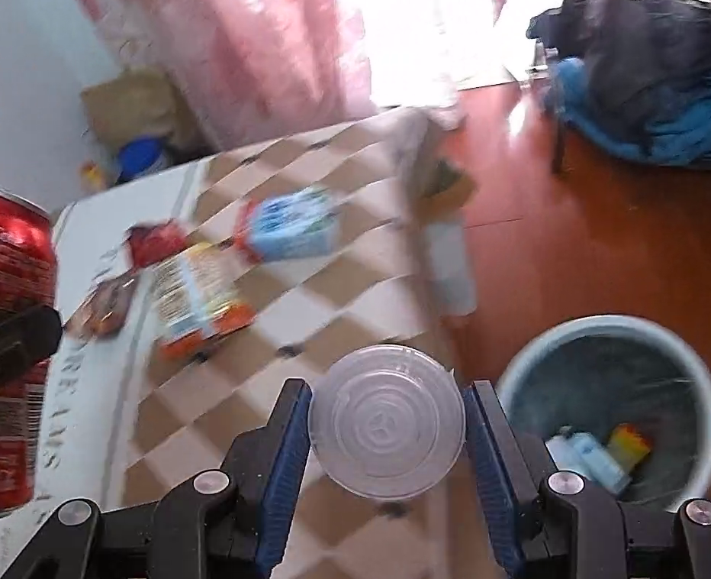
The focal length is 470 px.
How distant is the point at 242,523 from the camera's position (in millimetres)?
72

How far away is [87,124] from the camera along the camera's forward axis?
1.17m

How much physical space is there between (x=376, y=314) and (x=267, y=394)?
10.5 cm

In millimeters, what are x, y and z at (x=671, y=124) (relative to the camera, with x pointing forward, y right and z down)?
(748, 633, -329)

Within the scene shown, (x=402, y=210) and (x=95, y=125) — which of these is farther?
(x=95, y=125)

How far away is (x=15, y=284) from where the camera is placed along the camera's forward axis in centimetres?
13.4

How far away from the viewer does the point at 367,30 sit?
0.94 meters

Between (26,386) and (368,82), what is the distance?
3.464 ft

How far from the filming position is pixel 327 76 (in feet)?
3.33

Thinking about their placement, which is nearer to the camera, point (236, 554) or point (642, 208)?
point (236, 554)

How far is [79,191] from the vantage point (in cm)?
113.5

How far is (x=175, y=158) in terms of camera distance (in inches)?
49.33

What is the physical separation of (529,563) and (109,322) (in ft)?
1.49

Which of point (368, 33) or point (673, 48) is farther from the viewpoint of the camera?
point (368, 33)

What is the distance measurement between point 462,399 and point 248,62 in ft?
3.41

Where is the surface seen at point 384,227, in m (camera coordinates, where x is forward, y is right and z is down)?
(0.413, 0.025, -0.055)

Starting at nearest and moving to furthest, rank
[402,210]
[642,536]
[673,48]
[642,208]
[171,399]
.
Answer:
1. [642,536]
2. [171,399]
3. [402,210]
4. [673,48]
5. [642,208]

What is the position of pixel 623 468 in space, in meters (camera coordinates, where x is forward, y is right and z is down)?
(0.567, 0.383, 0.264)

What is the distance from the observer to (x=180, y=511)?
0.225 feet

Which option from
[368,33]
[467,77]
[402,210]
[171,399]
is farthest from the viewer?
[467,77]

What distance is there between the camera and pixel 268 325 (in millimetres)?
387

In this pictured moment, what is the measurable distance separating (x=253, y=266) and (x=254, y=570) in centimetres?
37.7

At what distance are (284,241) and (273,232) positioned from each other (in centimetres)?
1.3
